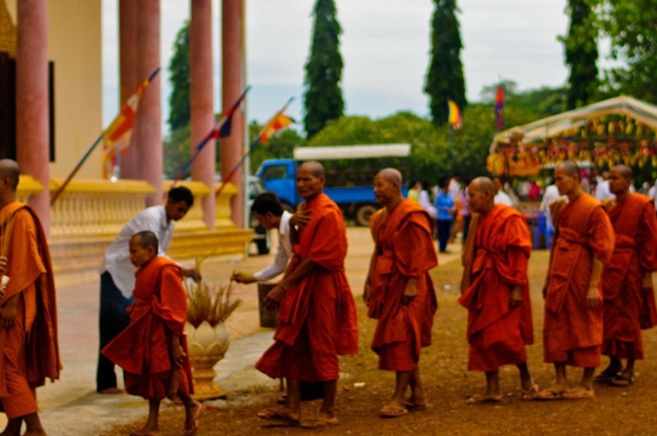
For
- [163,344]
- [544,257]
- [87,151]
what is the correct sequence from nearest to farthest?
1. [163,344]
2. [87,151]
3. [544,257]

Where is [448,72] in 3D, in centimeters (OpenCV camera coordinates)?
(669, -806, 6555)

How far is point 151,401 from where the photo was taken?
7.24 m

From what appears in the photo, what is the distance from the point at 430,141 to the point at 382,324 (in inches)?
1906

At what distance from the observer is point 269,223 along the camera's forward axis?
26.3 ft

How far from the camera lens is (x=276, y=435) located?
7.44m

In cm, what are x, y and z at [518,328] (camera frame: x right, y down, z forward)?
(136, 79, 834)

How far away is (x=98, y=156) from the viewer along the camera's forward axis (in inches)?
794

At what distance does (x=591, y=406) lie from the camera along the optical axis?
8.22 metres

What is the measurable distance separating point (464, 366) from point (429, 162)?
43.2 meters

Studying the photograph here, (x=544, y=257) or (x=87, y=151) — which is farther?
(x=544, y=257)

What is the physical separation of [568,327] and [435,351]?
2.94 m

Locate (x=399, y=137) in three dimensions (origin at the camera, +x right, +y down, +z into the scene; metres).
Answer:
(3.53, -4.01, 58.92)

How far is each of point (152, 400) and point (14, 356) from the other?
885 millimetres

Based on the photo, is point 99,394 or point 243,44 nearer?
point 99,394

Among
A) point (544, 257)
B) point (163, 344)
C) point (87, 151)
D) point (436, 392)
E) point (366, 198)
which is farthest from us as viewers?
point (366, 198)

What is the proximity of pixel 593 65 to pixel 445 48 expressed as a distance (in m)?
10.4

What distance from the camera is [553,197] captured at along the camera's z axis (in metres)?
20.6

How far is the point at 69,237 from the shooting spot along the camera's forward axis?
53.5 ft

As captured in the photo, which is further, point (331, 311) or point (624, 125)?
point (624, 125)

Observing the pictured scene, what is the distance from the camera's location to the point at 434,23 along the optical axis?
66484mm

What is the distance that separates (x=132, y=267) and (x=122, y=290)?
20 centimetres

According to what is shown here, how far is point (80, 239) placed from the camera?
16.4 m
